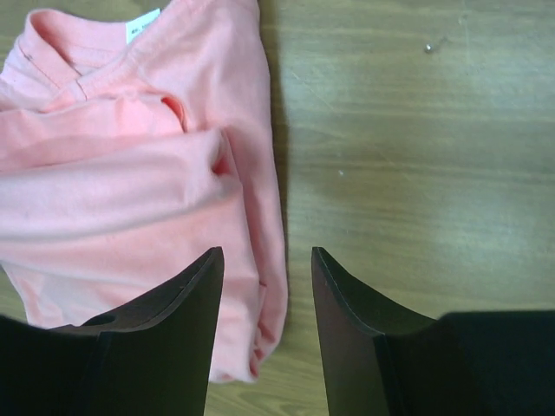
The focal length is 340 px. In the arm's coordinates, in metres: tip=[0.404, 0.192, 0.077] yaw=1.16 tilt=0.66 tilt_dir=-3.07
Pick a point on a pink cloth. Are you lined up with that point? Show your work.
Pink cloth: pixel (137, 166)
Where the gripper would land if lowered straight down: (304, 214)
Offset right in the picture: about -0.083 m
Offset up in the picture: about 0.032 m
Picture right, in the arm's axes = (cos(yaw), sin(yaw)) = (cos(1.16), sin(1.16)) = (0.399, 0.917)
Picture up, in the arm's axes = (-sin(yaw), cos(yaw)) = (-0.917, 0.399)
Move = offset right * picture right + offset up * picture up = -0.083 * (0.399, 0.917) + 0.032 * (-0.917, 0.399) = (-0.062, -0.063) m
Target = tip + move = (0.404, 0.192) + (-0.062, -0.063) = (0.342, 0.129) m
Distance to move = sqrt((-0.062)^2 + (-0.063)^2) = 0.088 m
Lined up (within 0.02 m)? 0.088 >= 0.02, so no
